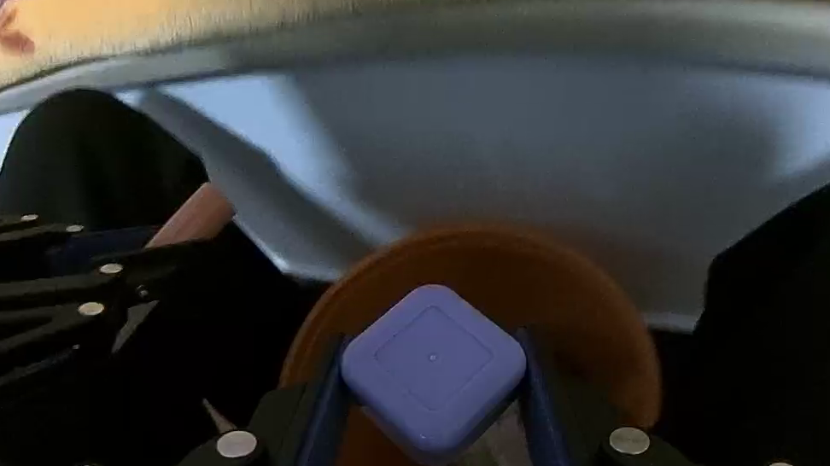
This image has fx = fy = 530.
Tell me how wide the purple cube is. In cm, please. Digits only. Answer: 3.1
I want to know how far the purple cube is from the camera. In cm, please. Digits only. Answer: 10.1
